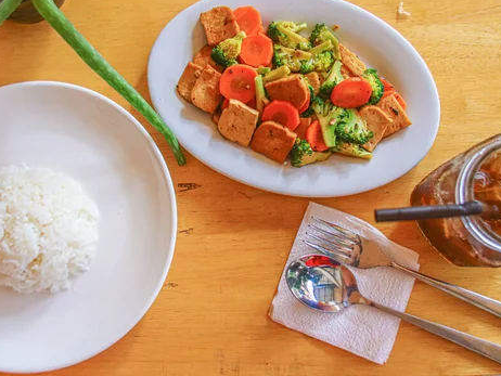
* **farther from camera (the black drinking straw vs the metal spoon):** the metal spoon
* **measured depth of the metal fork:** 53.8 centimeters
* **the glass jar depth (from camera):** 48.7 centimeters
* **sensor-to-point 220,35 distance:** 55.7 centimeters
* **depth of point 56,237:** 50.1 centimeters
* **the white paper napkin z distance from camera:** 53.8 centimeters
